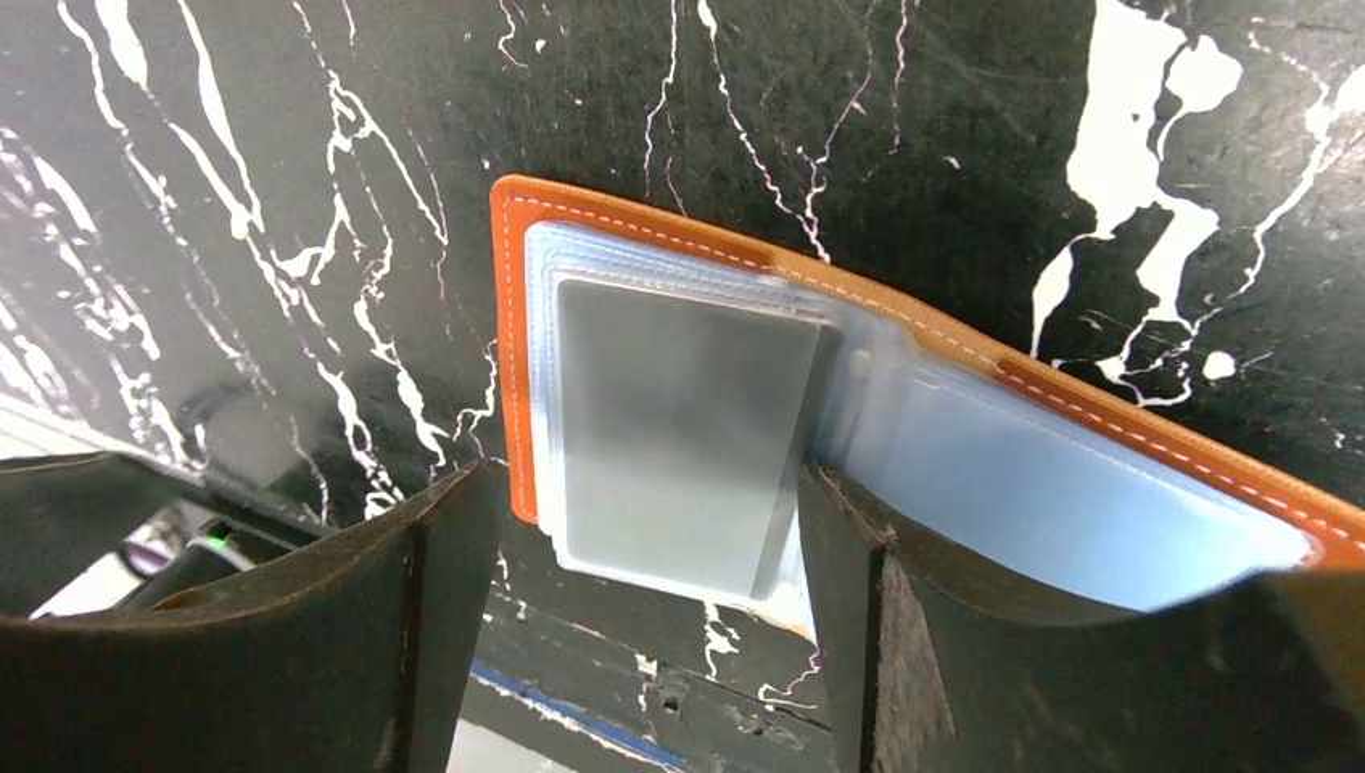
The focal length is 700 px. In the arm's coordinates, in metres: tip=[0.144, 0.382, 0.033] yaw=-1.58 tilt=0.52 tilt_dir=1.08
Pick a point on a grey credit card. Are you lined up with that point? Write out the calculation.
Grey credit card: at (694, 374)
Spot straight below the gripper: (658, 461)
Gap right in the picture ≈ 0.007 m
Gap up in the picture ≈ 0.024 m
Picture right, in the arm's axes = (cos(yaw), sin(yaw)) = (cos(-1.58), sin(-1.58)) = (-0.009, -1.000)
Picture up, in the arm's axes = (-sin(yaw), cos(yaw)) = (1.000, -0.009)
Move = gap right * picture right + gap up * picture up = 0.007 * (-0.009, -1.000) + 0.024 * (1.000, -0.009) = (0.024, -0.007) m
Goal = tip + move = (0.144, 0.382) + (0.024, -0.007) = (0.168, 0.375) m
Distance to move = sqrt(0.024^2 + (-0.007)^2) = 0.025 m
Lined up (within 0.02 m)? 0.025 >= 0.02, so no
